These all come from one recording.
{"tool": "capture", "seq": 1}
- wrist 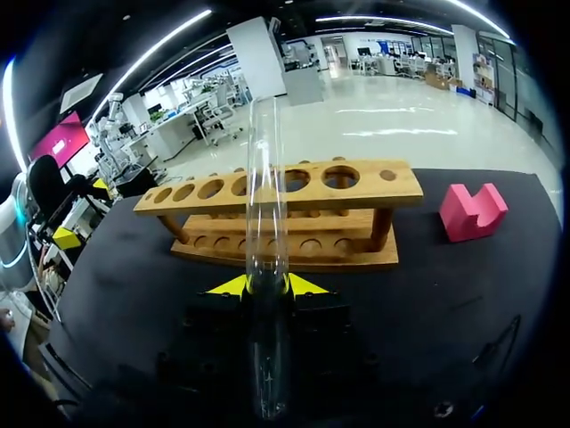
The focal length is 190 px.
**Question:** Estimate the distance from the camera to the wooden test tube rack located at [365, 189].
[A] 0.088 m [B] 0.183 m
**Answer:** [A]

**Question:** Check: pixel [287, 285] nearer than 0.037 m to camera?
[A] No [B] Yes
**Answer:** [A]

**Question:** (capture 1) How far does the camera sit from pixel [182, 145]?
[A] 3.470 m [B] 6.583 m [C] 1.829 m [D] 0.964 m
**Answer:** [A]

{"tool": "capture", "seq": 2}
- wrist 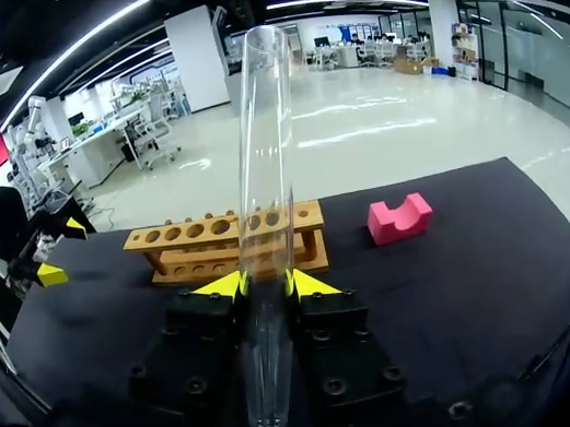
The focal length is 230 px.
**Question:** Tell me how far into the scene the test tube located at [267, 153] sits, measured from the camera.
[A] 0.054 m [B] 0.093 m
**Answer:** [B]

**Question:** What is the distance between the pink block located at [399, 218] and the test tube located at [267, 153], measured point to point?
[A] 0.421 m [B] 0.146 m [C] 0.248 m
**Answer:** [C]

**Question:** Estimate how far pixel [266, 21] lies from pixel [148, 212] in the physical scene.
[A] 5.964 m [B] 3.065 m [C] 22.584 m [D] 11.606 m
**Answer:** [A]

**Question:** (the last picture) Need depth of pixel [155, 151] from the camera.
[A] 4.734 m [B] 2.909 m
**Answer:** [B]

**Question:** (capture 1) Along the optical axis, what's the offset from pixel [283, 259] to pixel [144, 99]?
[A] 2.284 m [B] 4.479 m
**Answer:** [B]

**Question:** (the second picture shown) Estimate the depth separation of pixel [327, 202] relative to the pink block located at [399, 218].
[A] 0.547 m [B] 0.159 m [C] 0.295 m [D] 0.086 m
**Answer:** [D]

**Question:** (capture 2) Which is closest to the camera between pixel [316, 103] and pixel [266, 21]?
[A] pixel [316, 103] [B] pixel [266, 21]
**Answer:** [A]

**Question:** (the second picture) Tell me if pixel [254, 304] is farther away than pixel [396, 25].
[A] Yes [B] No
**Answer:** [B]

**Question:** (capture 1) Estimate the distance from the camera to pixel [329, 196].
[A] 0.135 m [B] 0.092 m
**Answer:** [B]

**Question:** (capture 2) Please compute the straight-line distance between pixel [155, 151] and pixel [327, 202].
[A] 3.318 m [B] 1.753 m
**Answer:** [A]

